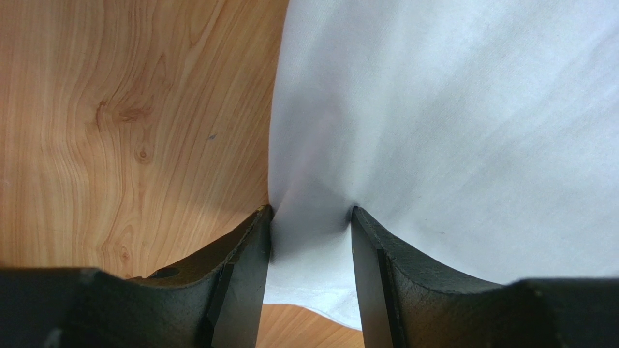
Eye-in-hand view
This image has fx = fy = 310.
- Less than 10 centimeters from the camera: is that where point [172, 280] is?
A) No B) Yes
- B
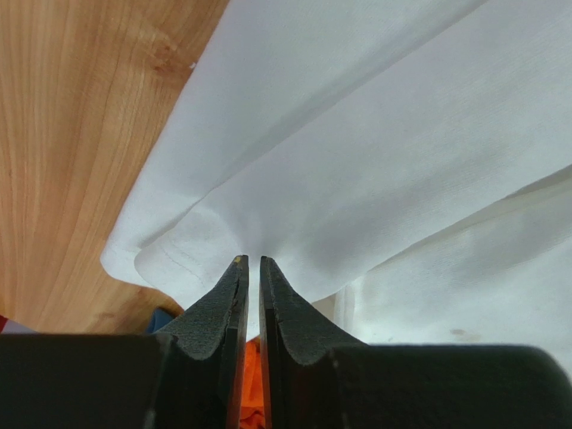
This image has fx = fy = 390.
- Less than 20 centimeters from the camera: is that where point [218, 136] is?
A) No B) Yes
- B
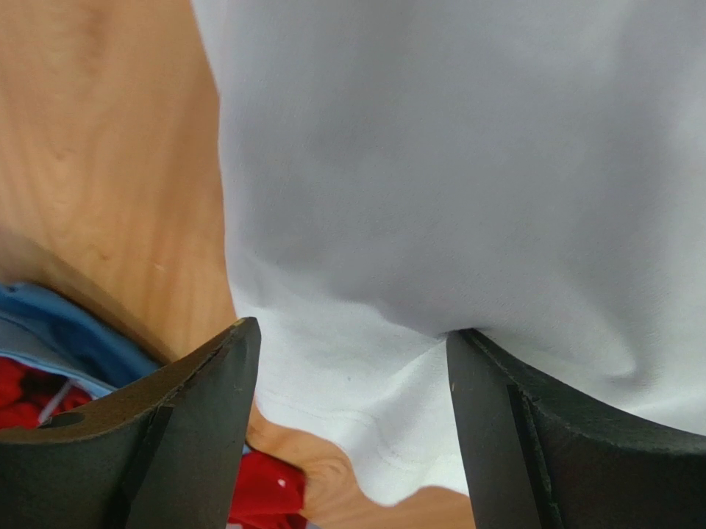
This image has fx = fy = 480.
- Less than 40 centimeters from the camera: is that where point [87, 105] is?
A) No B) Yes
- B
